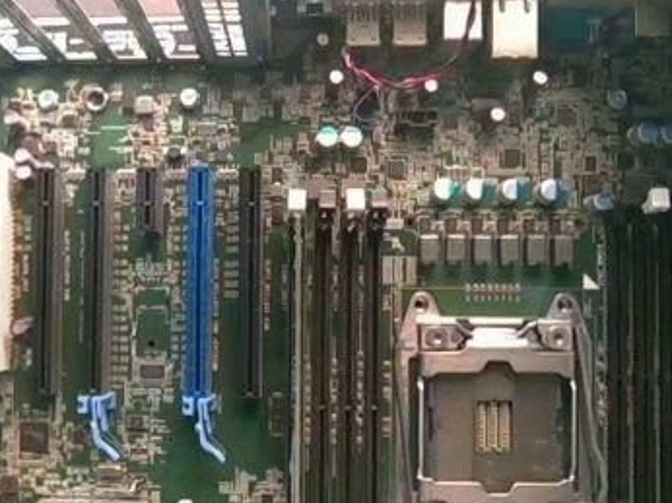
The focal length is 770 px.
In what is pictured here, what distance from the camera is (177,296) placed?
12.03 inches

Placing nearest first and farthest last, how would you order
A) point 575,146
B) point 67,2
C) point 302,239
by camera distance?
point 67,2 → point 302,239 → point 575,146

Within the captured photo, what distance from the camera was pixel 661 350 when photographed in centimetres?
31.4

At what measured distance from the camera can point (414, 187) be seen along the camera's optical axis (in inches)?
12.37

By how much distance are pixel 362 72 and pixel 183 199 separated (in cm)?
8.9

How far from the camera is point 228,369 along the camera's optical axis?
30.4 centimetres

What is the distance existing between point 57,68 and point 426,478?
0.732 feet

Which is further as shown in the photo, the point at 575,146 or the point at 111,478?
the point at 575,146

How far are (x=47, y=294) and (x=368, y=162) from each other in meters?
0.139

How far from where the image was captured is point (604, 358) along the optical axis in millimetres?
314

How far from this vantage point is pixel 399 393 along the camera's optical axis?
305 mm

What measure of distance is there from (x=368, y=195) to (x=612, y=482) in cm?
14.7

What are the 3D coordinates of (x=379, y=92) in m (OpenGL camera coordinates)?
(0.017, 0.064, -0.314)

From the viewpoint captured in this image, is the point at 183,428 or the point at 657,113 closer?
the point at 183,428

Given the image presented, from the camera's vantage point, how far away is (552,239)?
0.313m

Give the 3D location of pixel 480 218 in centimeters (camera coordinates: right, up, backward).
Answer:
(5.7, 1.3, -31.5)

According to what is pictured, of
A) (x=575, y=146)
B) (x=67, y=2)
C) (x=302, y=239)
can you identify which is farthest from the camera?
(x=575, y=146)

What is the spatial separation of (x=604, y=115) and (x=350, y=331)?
13.4 centimetres

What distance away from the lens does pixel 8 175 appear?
0.976ft

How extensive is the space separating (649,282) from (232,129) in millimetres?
177

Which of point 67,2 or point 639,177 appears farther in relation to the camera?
point 639,177

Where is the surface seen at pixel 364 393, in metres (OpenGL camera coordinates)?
(0.011, -0.056, -0.305)

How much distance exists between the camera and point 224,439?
303mm
